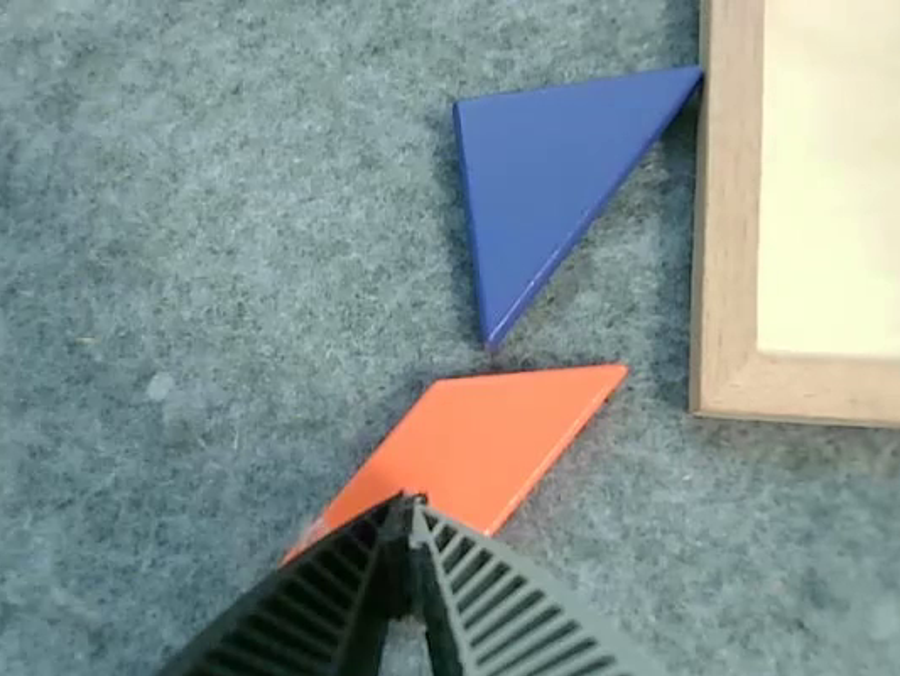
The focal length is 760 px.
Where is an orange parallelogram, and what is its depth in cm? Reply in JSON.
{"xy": [485, 443], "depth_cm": 13.1}
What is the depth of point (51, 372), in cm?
15.2
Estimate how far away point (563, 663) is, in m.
0.085
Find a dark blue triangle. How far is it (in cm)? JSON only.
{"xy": [546, 169], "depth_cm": 13.9}
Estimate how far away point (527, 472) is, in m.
0.130
